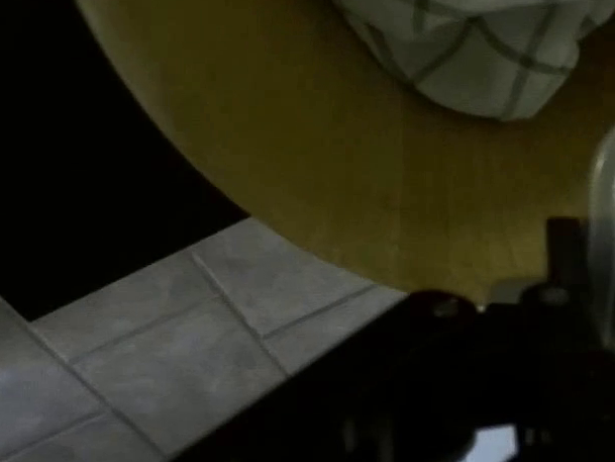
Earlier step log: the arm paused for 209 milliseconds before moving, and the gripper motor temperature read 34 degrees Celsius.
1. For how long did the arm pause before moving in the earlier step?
209 milliseconds
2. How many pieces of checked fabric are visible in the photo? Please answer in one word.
One
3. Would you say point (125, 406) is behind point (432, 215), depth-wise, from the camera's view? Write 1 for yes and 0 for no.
1
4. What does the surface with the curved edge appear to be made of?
The surface with the curved edge appears to be made of wood.
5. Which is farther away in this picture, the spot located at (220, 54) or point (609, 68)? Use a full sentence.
Measured from the camera, the farther of the spot located at (220, 54) and point (609, 68) is point (609, 68).
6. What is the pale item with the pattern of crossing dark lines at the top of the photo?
It appears to be a piece of checked cloth.
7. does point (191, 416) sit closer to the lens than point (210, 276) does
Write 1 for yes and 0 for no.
0
